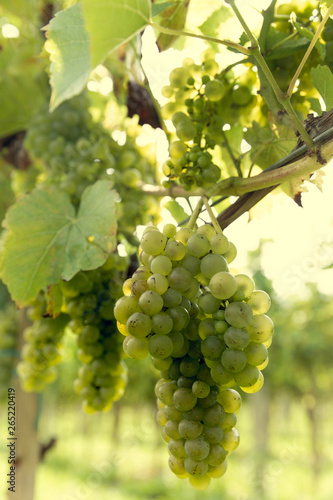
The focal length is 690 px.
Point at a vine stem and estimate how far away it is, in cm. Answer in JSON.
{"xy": [201, 37], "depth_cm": 44.7}
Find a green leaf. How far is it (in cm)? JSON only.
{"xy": [68, 54], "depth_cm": 40.8}
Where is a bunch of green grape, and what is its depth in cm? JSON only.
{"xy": [196, 342], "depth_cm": 46.2}
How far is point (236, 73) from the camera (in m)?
0.59
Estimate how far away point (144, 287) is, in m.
0.44
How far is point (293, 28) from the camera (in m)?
0.55
